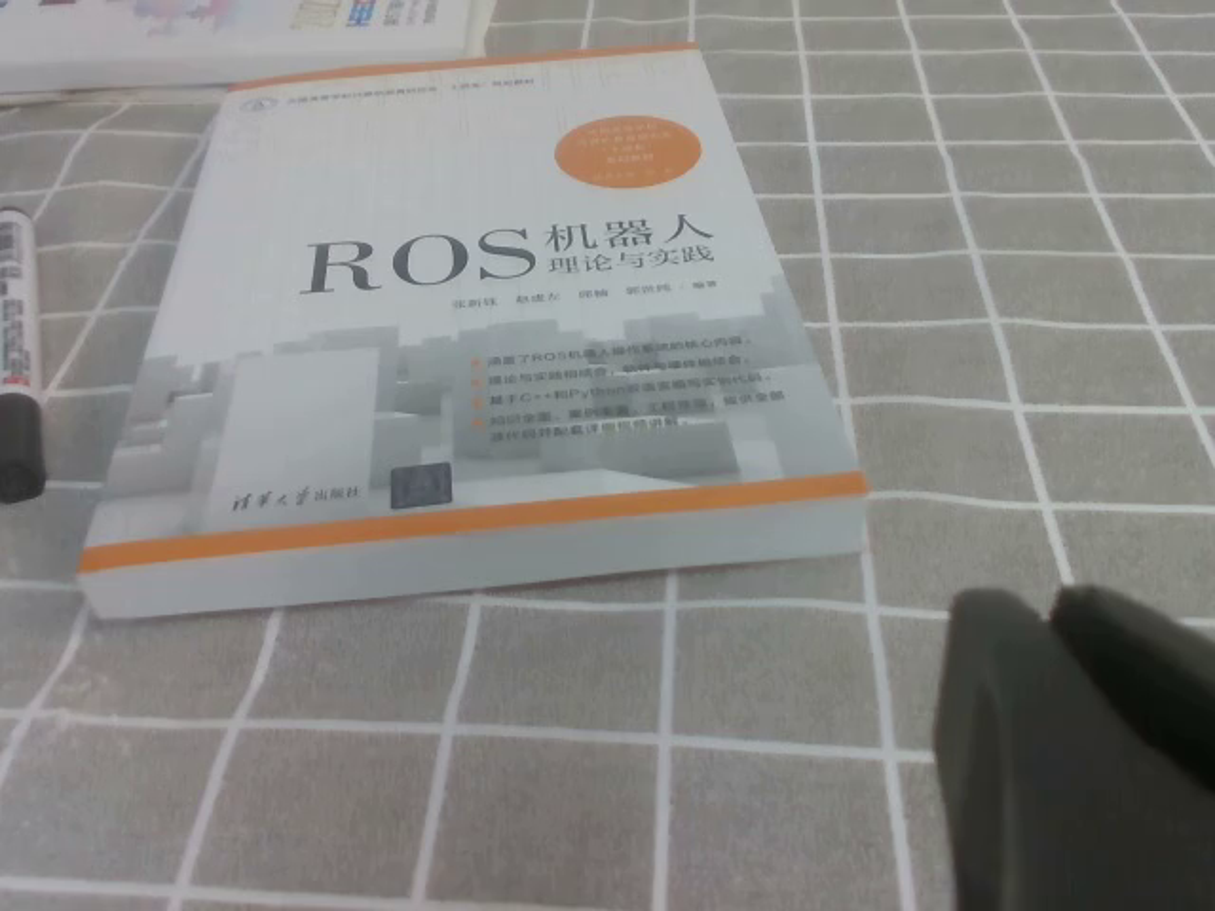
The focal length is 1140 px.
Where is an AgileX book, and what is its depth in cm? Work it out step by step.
Location: (479, 340)
Edge pixels: (146, 352), (791, 296)
Span in the image = √((791 − 146)² + (352 − 296)²) = 647 px
Physical span ≈ 18.5 cm
Distance = focal length × physical span / span in the image = 1140 × 18.5 / 647 = 32.6 cm
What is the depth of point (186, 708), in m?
0.263
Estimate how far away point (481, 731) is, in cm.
25.5
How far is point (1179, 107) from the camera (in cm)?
45.5
